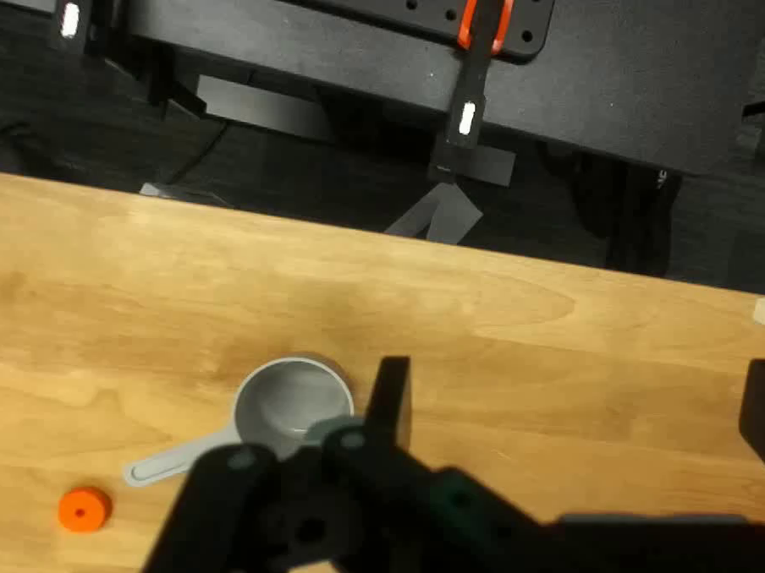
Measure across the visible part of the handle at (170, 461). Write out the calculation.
Real size ≈ 8.6 cm
Edge pixels: (125, 479), (238, 436)
Size in pixels = √((238 - 125)² + (479 - 436)²) = 121 px
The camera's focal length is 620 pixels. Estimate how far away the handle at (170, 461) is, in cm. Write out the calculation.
Distance = focal length · real size / size in pixels = 620 · 8.6 / 121 = 44.1 cm
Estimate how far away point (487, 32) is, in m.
0.391
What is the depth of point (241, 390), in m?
0.440
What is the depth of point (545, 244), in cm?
124.6
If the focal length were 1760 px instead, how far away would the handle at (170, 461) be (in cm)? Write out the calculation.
Distance = focal length · real size / size in pixels = 1760 · 8.6 / 121 = 125.1 cm
